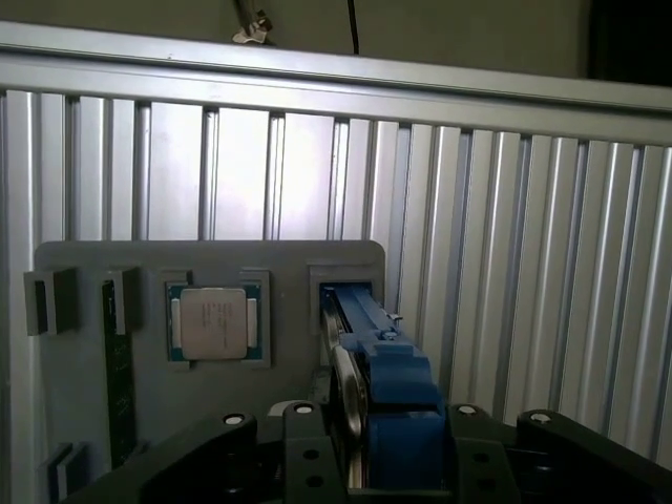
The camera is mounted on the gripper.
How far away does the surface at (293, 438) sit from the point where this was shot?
approx. 93 millimeters
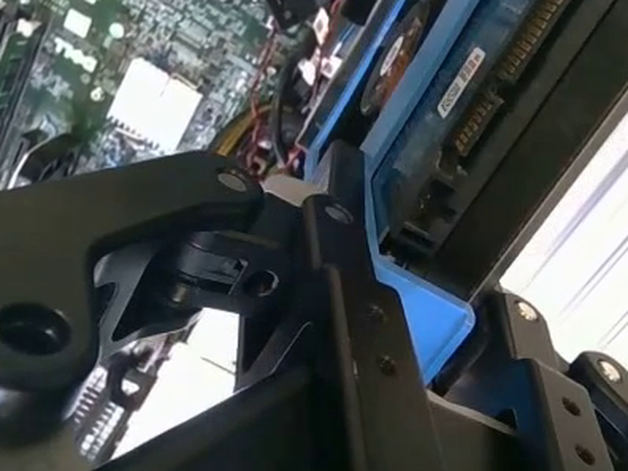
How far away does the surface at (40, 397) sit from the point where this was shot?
approx. 65 millimeters
